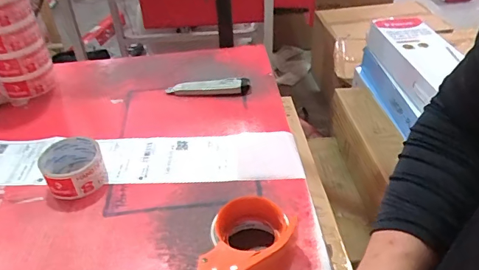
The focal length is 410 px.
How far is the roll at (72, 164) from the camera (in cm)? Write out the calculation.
Opposite edges: (44, 179), (102, 154)
Actual span across the view ≈ 9.1 cm
Span in pixels = √((102 − 44)² + (179 − 154)²) = 63 px
Distance = focal length × actual span ÷ span in pixels = 410 × 9.1 ÷ 63 = 59.2 cm
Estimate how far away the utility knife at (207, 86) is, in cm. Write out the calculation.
Opposite edges: (166, 89), (250, 87)
Actual span across the view ≈ 15.7 cm
Span in pixels = √((250 − 166)² + (89 − 87)²) = 84 px
Distance = focal length × actual span ÷ span in pixels = 410 × 15.7 ÷ 84 = 76.6 cm
